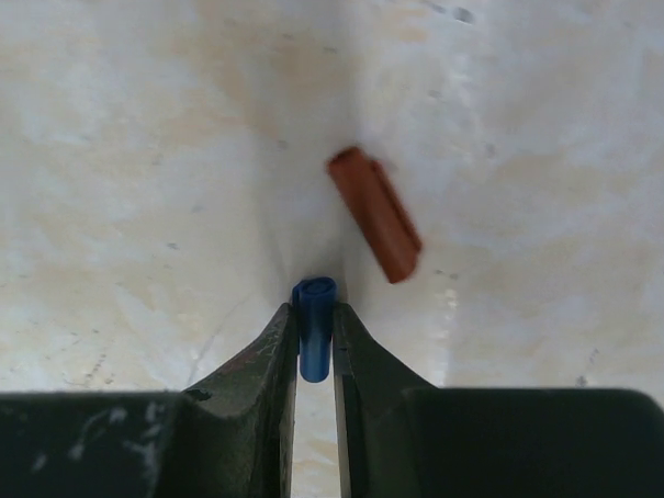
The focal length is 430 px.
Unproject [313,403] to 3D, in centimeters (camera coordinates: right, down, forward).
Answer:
(-0.8, 6.4, 17.7)

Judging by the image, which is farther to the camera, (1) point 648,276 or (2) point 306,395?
(2) point 306,395

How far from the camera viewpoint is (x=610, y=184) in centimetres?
12.2

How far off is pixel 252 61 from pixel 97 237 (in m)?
0.076

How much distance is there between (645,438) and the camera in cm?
3.2

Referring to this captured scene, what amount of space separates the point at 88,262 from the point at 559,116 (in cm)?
14.9

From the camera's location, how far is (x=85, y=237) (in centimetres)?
13.7

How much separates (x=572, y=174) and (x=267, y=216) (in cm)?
8.9

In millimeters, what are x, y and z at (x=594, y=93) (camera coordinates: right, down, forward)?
(67, -39, 109)

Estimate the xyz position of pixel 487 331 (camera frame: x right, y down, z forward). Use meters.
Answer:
(0.056, 0.030, 0.153)

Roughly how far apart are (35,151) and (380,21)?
102 millimetres

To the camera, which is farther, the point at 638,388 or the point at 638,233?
the point at 638,388

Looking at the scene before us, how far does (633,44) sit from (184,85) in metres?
0.111

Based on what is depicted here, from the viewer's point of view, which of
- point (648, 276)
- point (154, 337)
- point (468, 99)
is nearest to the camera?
point (468, 99)

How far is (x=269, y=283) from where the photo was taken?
0.475 feet

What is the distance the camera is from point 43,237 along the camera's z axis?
0.451 feet

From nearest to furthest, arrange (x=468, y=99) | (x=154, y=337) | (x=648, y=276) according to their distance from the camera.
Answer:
(x=468, y=99) < (x=648, y=276) < (x=154, y=337)

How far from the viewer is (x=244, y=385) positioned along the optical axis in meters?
0.079

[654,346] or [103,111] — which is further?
[654,346]

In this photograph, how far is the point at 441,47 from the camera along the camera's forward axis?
104 mm

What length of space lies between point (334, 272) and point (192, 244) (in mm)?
46

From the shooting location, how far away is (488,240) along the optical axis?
13.3 cm

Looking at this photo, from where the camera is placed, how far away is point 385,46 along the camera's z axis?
0.104 m
